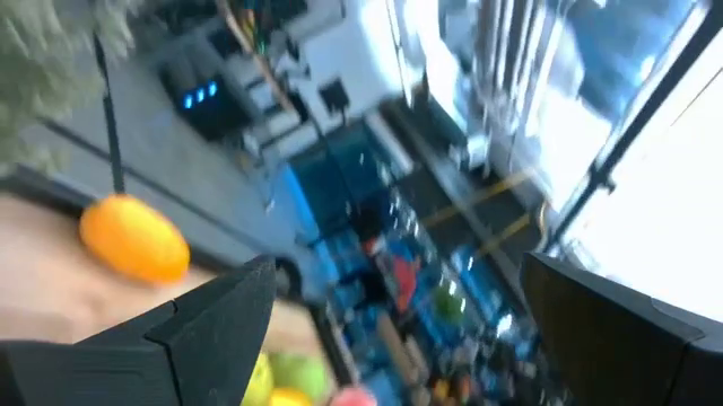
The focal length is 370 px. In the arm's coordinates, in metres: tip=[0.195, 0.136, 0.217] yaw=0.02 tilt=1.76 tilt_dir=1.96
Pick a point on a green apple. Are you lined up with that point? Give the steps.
Green apple: at (299, 371)
Spot straight below the gripper: below the image
Error right in the image: about 0.112 m
Error up in the image: about 0.395 m
Image right, in the arm's axes = (cos(yaw), sin(yaw)) = (cos(0.02), sin(0.02)) = (1.000, 0.020)
Image up, in the arm's axes = (-sin(yaw), cos(yaw)) = (-0.020, 1.000)
Move = error right * image right + error up * image up = 0.112 * (1.000, 0.020) + 0.395 * (-0.020, 1.000) = (0.104, 0.397) m
Target = tip + move = (0.195, 0.136) + (0.104, 0.397) = (0.299, 0.533) m
Length of the move = sqrt(0.104^2 + 0.397^2) = 0.410 m
Lined up (within 0.02 m)? 0.410 >= 0.02, so no
